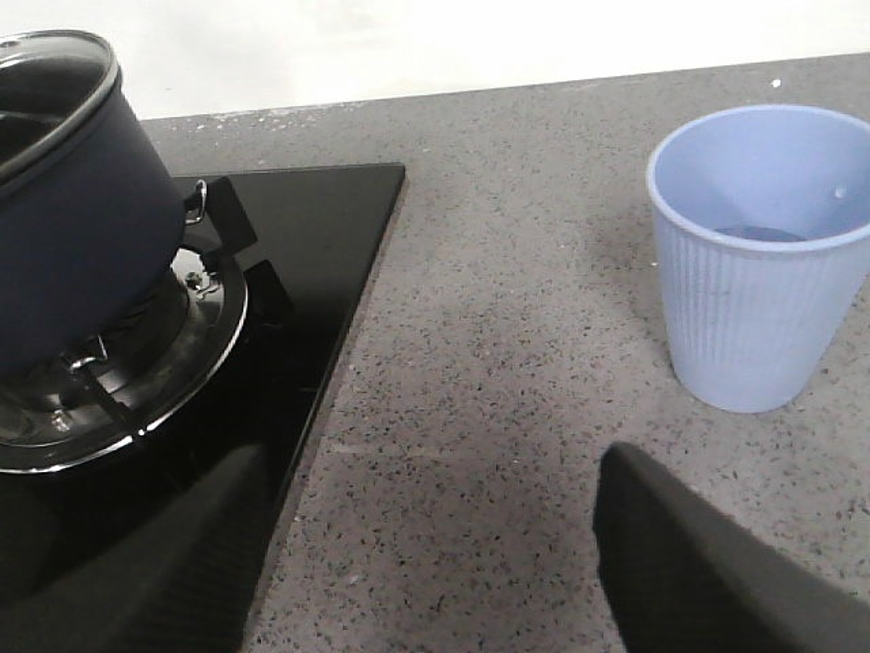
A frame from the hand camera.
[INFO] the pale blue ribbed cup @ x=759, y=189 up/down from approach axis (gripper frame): up: 2.1 cm
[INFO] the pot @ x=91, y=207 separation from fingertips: 23.4 cm
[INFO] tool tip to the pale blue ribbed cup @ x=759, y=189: 21.7 cm
